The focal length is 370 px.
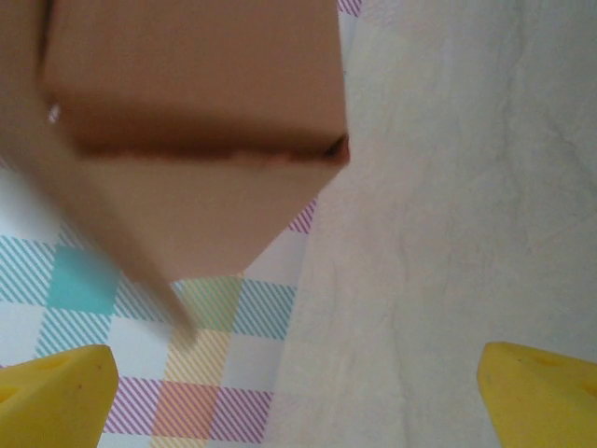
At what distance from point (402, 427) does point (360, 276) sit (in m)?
0.143

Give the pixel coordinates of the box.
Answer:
(195, 92)

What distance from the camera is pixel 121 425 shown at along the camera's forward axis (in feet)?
1.782

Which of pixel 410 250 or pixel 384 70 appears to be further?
pixel 384 70

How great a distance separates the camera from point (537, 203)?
18.9cm

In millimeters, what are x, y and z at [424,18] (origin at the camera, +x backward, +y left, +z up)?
(-347, -126, 198)

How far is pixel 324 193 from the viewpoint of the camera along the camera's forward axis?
525mm

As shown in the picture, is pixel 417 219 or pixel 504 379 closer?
pixel 504 379

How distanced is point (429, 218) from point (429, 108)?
0.323 feet

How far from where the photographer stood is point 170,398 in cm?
55.5

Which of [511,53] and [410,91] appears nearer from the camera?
[511,53]

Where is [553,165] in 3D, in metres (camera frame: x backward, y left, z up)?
(-0.185, -0.133, 0.030)

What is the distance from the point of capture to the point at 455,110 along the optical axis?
27.2cm

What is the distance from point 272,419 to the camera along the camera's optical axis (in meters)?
0.534

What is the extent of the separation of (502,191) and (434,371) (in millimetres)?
121

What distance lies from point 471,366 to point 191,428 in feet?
1.646

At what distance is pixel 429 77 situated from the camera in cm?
31.7

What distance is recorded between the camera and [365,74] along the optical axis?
46.6 centimetres
